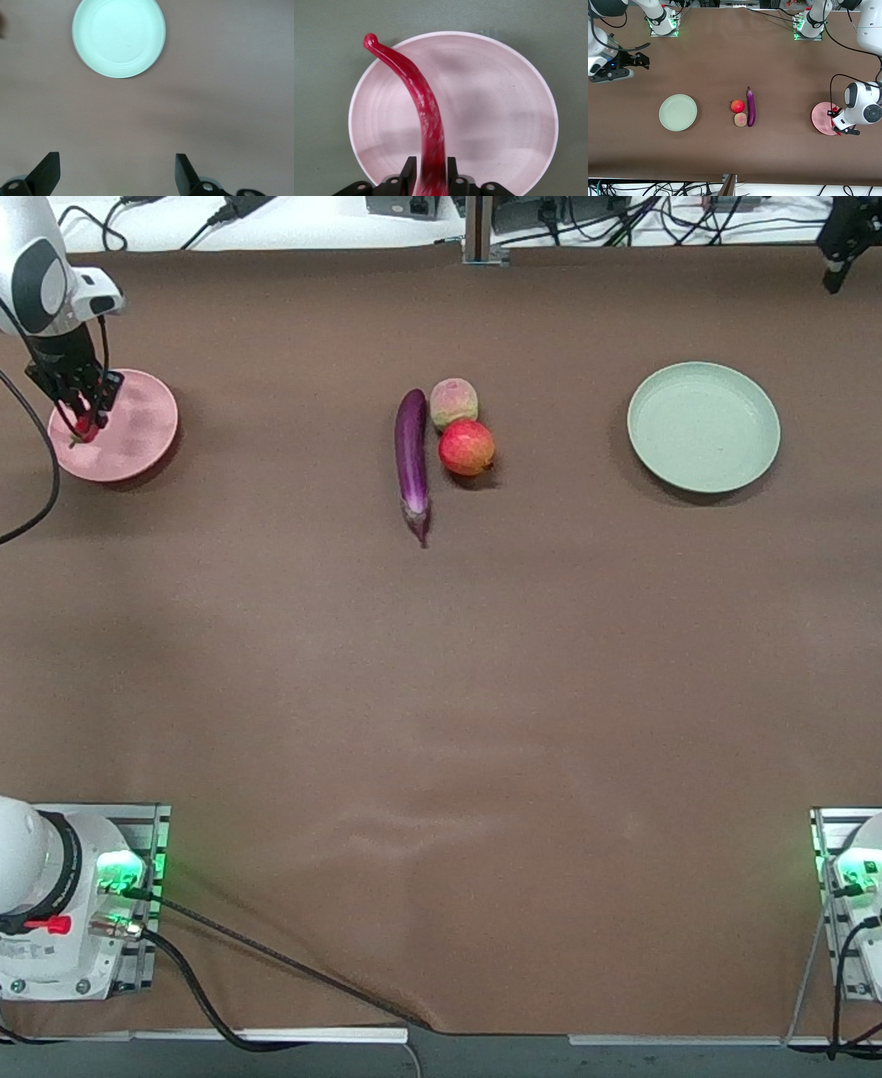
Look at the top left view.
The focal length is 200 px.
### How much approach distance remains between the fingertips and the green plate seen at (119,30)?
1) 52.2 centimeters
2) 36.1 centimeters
2

